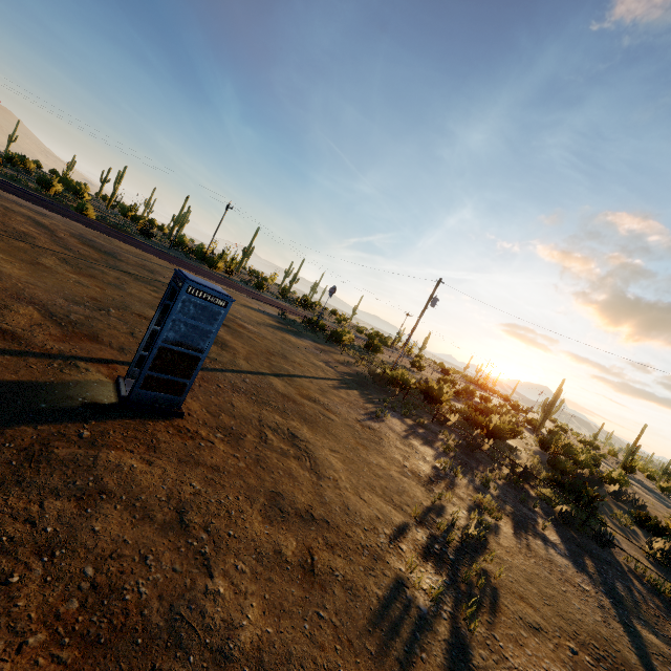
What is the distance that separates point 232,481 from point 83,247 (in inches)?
726

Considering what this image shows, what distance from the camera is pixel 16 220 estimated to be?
1641 cm

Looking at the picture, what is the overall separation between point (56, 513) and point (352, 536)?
14.5ft

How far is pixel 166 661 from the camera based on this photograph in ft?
9.93

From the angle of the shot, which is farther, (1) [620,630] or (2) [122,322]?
(2) [122,322]

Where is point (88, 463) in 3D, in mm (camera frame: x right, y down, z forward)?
(-3404, 1771, 4625)

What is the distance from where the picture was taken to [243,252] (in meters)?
60.5

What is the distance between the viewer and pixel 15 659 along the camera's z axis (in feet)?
8.37

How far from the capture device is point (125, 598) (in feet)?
10.9

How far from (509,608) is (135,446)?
24.0 feet

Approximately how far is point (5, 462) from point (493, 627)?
7.53 m

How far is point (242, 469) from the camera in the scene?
629 cm

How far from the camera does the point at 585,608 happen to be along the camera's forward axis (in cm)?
764

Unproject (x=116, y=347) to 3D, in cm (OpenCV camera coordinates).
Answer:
(-566, 31, 868)

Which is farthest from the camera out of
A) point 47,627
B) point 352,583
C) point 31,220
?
point 31,220

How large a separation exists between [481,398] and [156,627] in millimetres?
52354

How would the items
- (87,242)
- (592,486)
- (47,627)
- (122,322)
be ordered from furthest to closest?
(592,486)
(87,242)
(122,322)
(47,627)

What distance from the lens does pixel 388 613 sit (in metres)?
4.75

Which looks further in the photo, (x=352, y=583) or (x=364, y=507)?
(x=364, y=507)

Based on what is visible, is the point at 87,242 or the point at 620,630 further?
the point at 87,242

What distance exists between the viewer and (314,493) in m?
6.70

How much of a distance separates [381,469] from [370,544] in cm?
358

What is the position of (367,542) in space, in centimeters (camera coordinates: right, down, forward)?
(58, 372, 604)
